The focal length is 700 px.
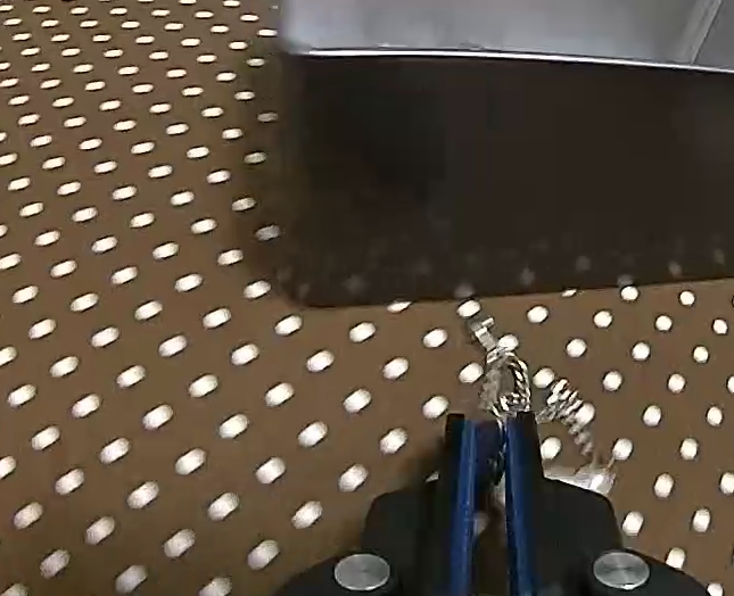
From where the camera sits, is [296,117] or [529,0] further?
[529,0]

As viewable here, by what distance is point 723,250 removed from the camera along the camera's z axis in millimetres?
160

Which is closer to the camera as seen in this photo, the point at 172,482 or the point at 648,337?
the point at 172,482

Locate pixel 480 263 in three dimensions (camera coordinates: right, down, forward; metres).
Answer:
(0.025, -0.008, 0.152)

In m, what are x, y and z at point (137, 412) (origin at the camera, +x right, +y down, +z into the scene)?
(-0.048, 0.024, 0.139)

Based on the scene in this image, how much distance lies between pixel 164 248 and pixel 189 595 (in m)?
0.083

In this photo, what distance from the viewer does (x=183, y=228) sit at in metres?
0.169

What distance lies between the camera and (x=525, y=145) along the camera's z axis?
123mm

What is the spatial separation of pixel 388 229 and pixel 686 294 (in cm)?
8.4

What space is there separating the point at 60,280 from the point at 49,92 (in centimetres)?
7.5

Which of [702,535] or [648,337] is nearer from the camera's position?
[702,535]

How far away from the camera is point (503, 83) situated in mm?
111

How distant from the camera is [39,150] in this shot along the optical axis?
181 mm

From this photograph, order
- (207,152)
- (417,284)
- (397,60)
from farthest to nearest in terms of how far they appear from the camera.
(207,152), (417,284), (397,60)

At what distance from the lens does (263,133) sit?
190 mm

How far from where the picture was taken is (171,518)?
12.7cm

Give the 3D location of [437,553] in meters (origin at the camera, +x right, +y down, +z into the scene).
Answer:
(0.008, 0.033, 0.085)

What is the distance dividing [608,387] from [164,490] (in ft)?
0.321

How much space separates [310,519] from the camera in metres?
0.129

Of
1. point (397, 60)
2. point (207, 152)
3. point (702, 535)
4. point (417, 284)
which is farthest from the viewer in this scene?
point (207, 152)

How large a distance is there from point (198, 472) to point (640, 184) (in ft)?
0.352

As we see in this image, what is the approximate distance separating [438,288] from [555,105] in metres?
0.055

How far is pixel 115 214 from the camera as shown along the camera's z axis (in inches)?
6.69
